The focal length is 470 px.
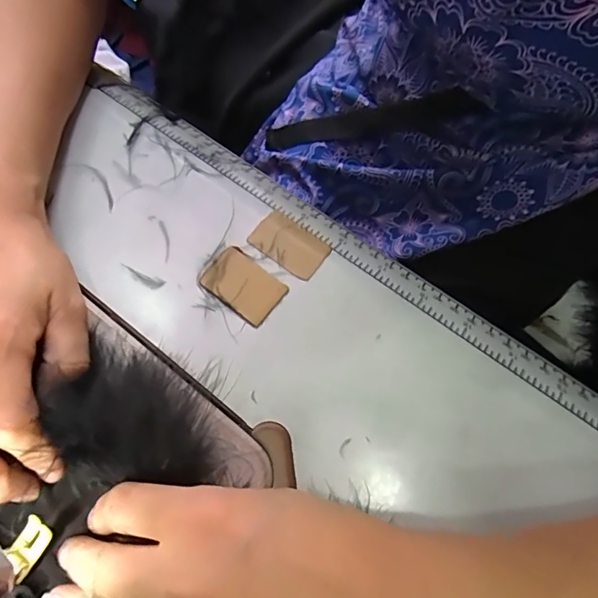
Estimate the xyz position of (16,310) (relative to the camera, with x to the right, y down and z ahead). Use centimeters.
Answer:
(-11.6, 0.5, 19.5)

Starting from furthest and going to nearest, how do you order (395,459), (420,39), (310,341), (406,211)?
(406,211) > (420,39) > (310,341) > (395,459)

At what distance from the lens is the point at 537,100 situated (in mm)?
292

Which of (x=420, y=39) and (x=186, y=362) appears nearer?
(x=186, y=362)

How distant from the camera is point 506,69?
0.926ft

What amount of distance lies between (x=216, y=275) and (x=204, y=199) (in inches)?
1.82

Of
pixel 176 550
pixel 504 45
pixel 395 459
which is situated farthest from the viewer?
pixel 504 45

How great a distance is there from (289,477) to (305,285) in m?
0.090

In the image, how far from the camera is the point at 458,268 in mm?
553

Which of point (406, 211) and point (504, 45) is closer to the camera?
point (504, 45)

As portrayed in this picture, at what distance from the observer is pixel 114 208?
0.836 ft

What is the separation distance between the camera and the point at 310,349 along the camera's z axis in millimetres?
228

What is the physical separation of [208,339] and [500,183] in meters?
0.307

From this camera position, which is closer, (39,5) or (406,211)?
(39,5)

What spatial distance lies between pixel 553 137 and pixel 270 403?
1.066ft

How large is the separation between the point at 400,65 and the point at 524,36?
7.33 inches

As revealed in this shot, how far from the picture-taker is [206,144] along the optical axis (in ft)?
0.912

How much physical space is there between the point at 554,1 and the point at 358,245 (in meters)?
0.147

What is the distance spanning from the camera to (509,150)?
40.7 centimetres

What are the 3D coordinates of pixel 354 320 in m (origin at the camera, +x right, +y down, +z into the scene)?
(0.027, 0.011, 0.230)

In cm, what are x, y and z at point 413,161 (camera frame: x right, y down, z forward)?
(10.8, -13.0, 44.5)

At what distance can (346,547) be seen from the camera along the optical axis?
0.515 feet

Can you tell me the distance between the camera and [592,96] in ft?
0.878
